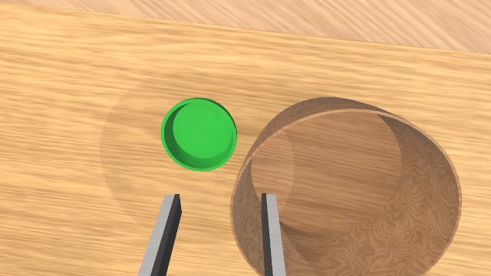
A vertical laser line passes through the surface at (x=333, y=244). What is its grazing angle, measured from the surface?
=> About 9°
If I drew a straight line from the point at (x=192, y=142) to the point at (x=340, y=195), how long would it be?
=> About 5.4 inches
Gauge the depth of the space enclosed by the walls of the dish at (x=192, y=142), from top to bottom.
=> About 0.6 inches
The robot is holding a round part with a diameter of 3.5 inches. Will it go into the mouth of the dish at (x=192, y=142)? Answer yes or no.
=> No
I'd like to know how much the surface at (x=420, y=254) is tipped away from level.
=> About 85°
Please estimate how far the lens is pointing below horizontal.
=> About 70°
